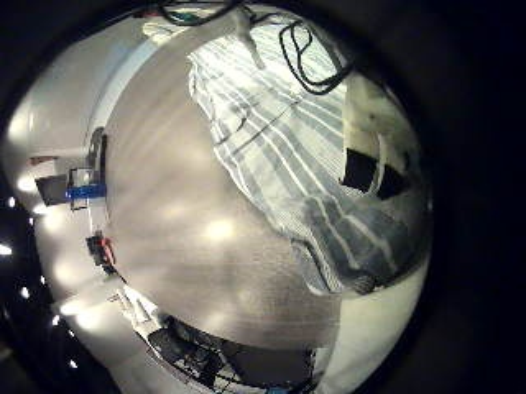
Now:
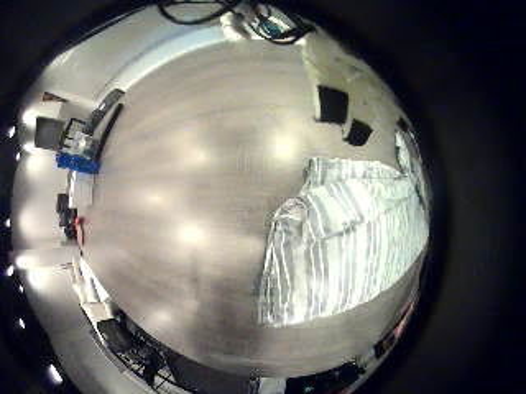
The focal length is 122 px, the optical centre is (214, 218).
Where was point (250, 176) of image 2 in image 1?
[194, 115]
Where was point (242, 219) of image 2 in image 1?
[199, 146]
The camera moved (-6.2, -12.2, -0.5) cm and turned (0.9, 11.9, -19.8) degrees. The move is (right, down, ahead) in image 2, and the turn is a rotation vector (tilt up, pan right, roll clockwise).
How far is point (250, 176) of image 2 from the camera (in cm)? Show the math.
Match in image 1: (194, 115)
Lens distortion: too large to triangulate
Estimated depth ≈ 17.8 cm
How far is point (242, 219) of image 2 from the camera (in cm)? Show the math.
Match in image 1: (199, 146)
Lens distortion: too large to triangulate
Estimated depth ≈ 18.3 cm
